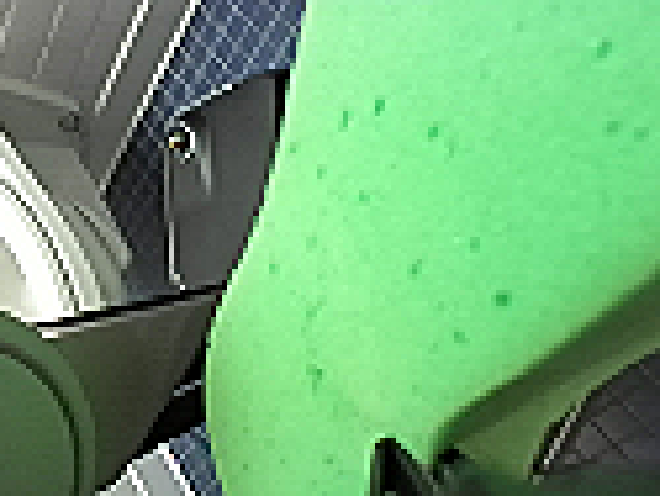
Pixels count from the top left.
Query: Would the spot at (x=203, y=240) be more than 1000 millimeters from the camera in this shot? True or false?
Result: False.
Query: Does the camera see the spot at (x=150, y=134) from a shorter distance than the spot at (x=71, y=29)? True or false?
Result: False.
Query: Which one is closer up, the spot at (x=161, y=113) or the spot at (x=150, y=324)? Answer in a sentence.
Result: The nearer one is the spot at (x=150, y=324).
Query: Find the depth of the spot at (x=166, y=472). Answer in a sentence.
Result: It's roughly 1146 millimeters from the lens.
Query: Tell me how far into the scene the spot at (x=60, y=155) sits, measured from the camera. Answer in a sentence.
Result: It's 1054 millimeters away.
